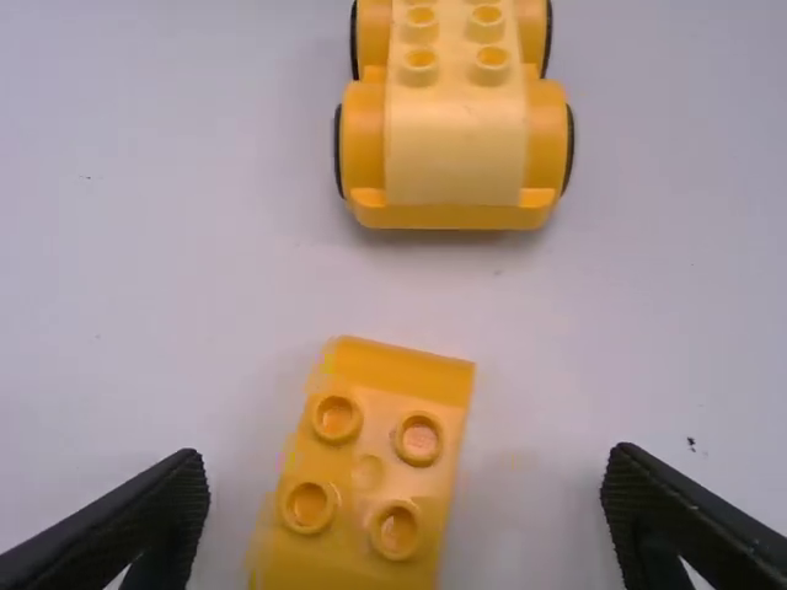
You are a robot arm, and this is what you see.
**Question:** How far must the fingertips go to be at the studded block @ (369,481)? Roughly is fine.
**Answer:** Approximately 0.01 metres.

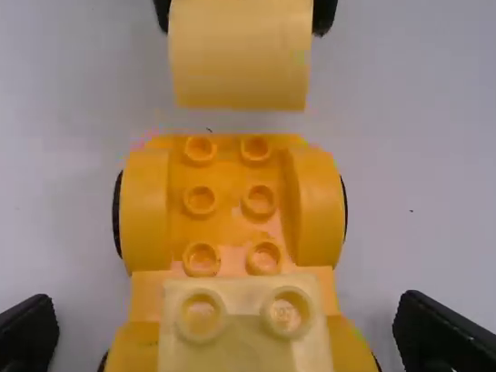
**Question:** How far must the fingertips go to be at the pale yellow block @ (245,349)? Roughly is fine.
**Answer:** Approximately 0.03 metres.

